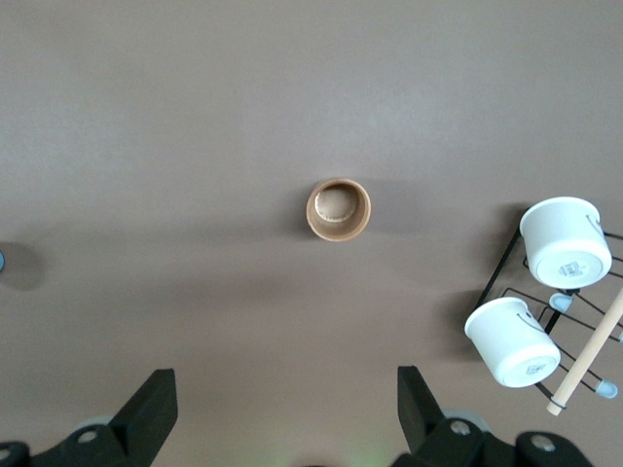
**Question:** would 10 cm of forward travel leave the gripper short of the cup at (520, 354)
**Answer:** Yes

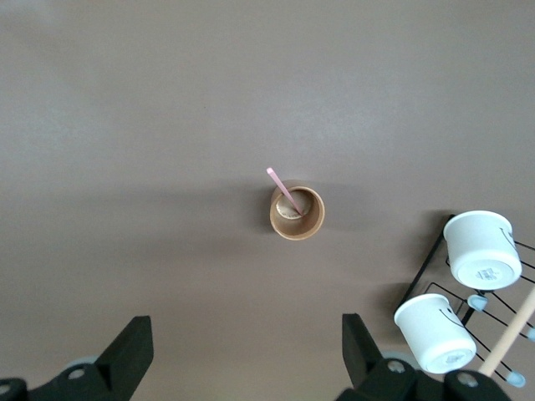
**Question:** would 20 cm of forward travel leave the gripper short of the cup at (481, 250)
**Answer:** Yes

